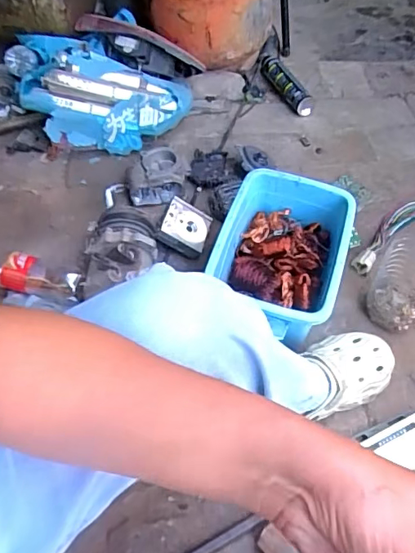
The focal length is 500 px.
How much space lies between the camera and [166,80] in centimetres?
107.6

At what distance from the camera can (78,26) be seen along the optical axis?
1.05m

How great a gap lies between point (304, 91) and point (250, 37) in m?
0.18

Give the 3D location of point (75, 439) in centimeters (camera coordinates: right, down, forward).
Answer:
(-7.3, 9.0, 29.9)

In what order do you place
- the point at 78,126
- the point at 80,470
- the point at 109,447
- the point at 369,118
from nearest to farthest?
1. the point at 109,447
2. the point at 80,470
3. the point at 78,126
4. the point at 369,118

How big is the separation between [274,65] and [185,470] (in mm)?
1134

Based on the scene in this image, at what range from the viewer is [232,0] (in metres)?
1.00

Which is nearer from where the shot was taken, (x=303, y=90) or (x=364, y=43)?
(x=303, y=90)

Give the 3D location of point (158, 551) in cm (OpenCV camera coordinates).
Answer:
(-6.2, 35.5, 70.3)

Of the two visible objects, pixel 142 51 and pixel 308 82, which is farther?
pixel 308 82

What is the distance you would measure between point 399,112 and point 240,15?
1.453 feet

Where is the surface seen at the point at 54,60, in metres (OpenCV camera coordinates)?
(-0.330, -0.468, 1.052)

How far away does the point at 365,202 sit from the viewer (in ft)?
3.27

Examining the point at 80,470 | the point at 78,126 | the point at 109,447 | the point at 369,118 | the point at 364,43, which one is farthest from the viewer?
the point at 364,43

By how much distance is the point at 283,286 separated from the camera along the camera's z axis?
2.617 ft

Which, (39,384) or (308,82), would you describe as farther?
(308,82)

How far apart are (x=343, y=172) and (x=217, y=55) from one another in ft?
1.36

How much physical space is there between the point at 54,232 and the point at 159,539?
0.55 meters

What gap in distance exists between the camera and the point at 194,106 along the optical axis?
114.5cm

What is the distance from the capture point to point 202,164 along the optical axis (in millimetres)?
1062

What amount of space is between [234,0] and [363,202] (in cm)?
51.6

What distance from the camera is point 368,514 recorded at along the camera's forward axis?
0.23 metres

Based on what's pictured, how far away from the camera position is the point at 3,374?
0.30 m
